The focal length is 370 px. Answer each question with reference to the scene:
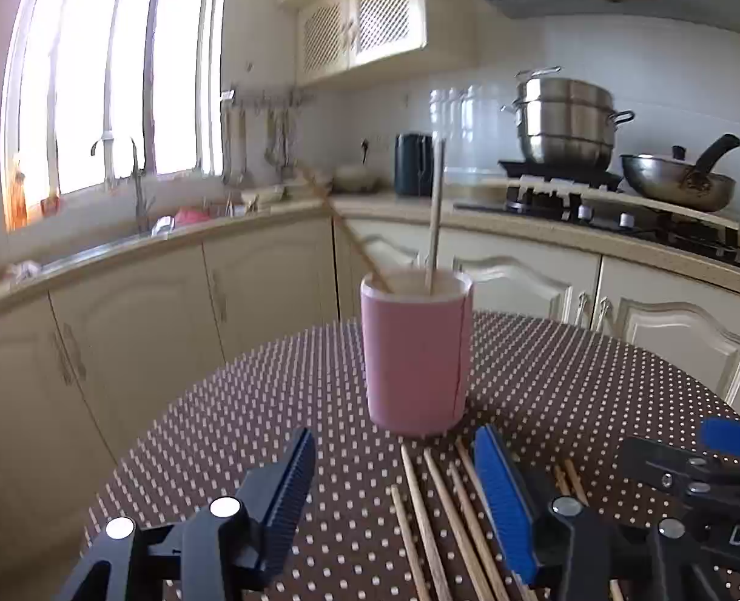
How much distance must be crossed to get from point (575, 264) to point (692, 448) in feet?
1.709

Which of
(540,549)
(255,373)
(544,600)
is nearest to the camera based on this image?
(540,549)

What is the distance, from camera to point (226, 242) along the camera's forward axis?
95.1 centimetres

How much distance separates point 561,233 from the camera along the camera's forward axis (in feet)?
2.193

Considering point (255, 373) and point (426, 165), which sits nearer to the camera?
point (255, 373)

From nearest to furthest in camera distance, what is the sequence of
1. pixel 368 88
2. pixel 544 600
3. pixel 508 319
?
pixel 544 600 < pixel 508 319 < pixel 368 88

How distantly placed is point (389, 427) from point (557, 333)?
0.271 metres

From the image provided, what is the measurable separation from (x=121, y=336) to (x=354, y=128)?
1.475 m

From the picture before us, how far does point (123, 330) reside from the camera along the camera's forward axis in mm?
782

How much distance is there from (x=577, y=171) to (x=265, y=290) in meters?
0.904

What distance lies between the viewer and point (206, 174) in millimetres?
1401

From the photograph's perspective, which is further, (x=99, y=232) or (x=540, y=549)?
(x=99, y=232)

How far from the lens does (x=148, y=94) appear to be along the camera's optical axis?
1.178 metres

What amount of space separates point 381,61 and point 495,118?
48.9 cm

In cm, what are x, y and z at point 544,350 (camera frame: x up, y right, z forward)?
(-5.3, 19.8, 38.7)

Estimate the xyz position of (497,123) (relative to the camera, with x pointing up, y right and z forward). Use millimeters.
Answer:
(697, 475, 1270)

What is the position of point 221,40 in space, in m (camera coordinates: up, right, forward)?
(1.143, -0.655, 1.234)

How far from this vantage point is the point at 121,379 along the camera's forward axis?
2.595ft

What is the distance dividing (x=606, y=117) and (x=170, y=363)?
4.286ft

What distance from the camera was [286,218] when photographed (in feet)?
3.501

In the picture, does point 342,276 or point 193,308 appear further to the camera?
point 342,276

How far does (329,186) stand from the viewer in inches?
63.46

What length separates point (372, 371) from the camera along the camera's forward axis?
0.273m
